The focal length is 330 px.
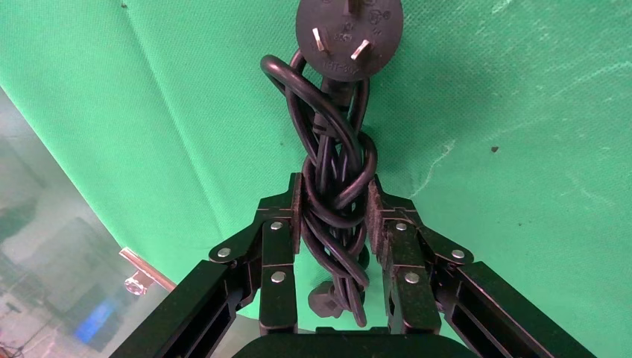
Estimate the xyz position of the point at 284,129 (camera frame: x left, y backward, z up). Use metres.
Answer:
(0.017, -0.174, 0.029)

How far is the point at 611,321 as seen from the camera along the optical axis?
7.54 inches

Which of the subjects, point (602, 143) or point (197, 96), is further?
point (197, 96)

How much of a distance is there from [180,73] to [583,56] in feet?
0.573

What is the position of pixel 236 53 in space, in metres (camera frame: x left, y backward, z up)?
(0.038, -0.153, 0.061)

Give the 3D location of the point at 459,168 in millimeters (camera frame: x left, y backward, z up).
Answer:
(-69, -156, 7)

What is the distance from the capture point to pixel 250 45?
0.148m

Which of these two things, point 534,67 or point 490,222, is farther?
point 490,222

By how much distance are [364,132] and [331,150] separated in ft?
0.082

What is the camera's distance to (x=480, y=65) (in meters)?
0.125

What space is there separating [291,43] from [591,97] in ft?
0.398

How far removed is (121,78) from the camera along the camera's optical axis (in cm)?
18.2

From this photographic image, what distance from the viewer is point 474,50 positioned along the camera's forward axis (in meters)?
0.123

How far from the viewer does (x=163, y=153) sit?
0.208m

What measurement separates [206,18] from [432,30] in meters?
0.098

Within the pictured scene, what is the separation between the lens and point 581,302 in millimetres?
189

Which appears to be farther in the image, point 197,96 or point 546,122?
point 197,96

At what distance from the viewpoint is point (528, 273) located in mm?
185

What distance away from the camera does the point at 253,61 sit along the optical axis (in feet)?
0.503

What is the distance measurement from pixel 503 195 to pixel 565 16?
3.12 inches

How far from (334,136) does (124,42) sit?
122mm
